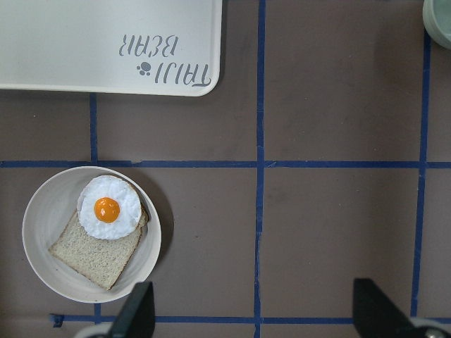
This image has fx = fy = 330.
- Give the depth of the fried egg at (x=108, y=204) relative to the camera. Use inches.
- 17.9 in
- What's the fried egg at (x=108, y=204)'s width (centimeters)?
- 9.1 cm
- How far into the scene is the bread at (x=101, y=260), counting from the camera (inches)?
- 18.6 in
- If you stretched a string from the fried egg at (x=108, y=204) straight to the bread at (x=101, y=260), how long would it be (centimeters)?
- 8.7 cm
